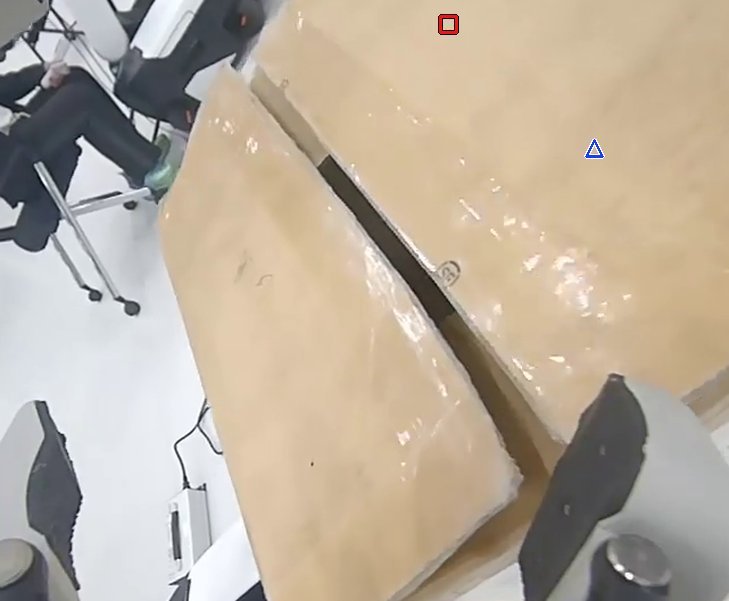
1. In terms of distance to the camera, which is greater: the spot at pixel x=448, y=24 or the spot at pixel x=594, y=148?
spot at pixel x=448, y=24
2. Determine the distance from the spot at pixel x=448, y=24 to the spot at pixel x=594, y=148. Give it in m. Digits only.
0.090
